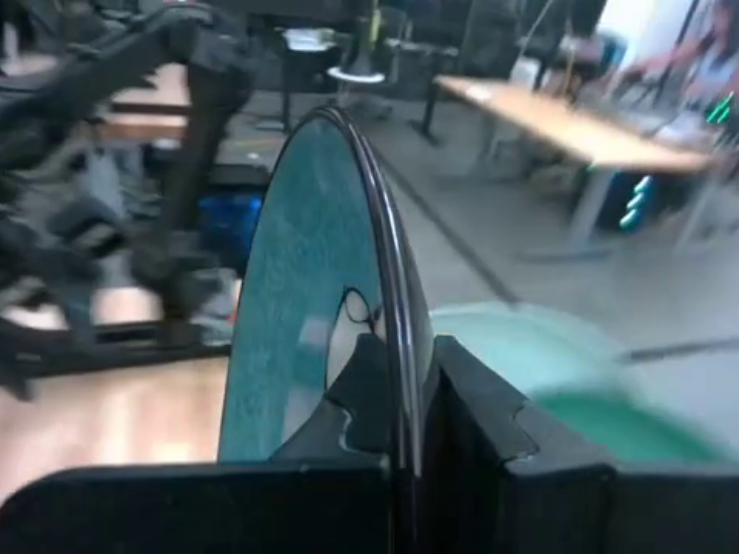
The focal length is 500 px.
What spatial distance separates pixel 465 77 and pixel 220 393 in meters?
4.11

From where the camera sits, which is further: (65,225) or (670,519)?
(65,225)

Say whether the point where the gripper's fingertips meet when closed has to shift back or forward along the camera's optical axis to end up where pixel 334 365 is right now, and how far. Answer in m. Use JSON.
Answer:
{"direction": "forward", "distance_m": 0.050}

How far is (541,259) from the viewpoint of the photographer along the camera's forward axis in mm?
2965

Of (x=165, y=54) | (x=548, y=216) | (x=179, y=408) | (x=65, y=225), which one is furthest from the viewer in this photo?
(x=548, y=216)

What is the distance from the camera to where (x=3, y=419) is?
571mm

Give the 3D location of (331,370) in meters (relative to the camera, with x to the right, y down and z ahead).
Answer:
(-0.012, 0.030, 0.160)

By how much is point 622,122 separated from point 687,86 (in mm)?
657

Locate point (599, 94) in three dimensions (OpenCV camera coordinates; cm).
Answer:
(152.0, -120.4, 323.0)

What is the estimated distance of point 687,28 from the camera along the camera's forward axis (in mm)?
3380

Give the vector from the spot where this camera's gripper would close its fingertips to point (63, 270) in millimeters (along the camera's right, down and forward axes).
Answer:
(-244, -23, 271)

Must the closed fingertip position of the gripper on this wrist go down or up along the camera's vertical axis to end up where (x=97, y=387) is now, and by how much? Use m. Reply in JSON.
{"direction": "down", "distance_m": 0.119}

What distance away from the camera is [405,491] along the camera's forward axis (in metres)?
0.06

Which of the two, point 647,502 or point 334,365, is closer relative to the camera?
point 647,502

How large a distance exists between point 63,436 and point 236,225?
176.1 centimetres

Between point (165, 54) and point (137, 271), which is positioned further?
point (137, 271)

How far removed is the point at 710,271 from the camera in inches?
119.74

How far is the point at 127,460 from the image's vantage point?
1.776 feet

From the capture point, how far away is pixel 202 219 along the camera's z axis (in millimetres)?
625

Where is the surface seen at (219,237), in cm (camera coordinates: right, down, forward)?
(-67.7, -17.8, 227.5)

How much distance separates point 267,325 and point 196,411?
471 millimetres

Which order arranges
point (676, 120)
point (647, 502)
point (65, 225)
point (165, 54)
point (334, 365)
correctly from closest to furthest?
point (647, 502)
point (334, 365)
point (65, 225)
point (165, 54)
point (676, 120)

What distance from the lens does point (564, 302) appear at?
257.5 centimetres

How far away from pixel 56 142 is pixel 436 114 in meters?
4.99

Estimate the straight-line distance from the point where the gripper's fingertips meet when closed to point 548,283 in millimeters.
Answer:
2785

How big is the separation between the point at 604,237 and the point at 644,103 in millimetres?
890

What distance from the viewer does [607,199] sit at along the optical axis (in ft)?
10.23
